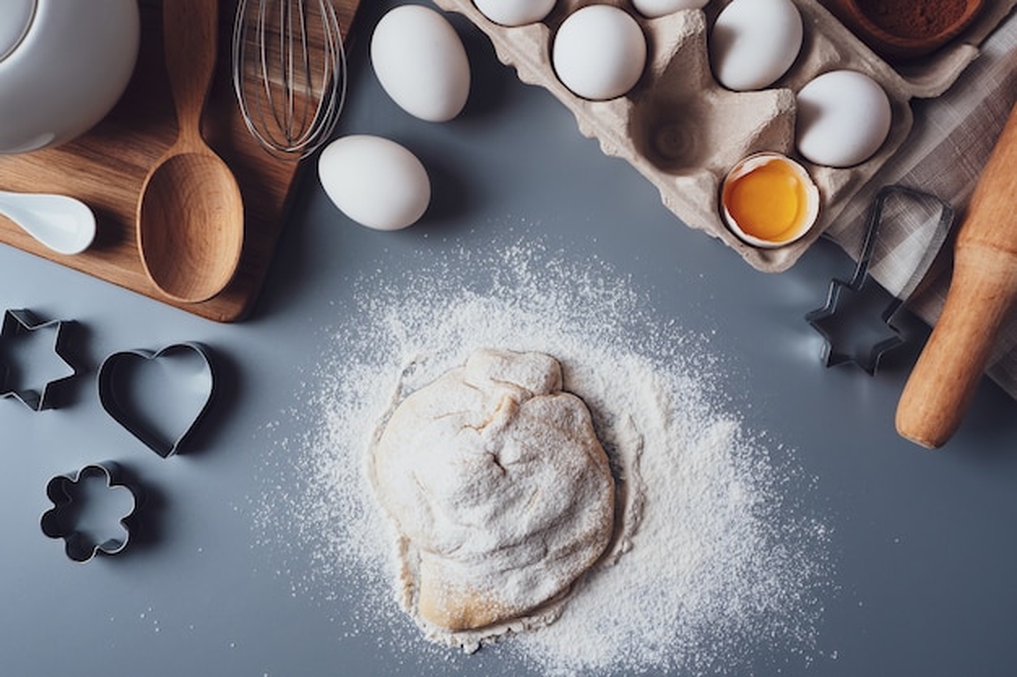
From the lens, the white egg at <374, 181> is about 661 mm away.
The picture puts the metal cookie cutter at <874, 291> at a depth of 690 mm.
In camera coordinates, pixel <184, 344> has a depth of 698 mm.
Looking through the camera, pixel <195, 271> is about 681 mm away.
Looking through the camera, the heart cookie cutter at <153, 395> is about 714 mm away.
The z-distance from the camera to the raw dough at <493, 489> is 669 mm.
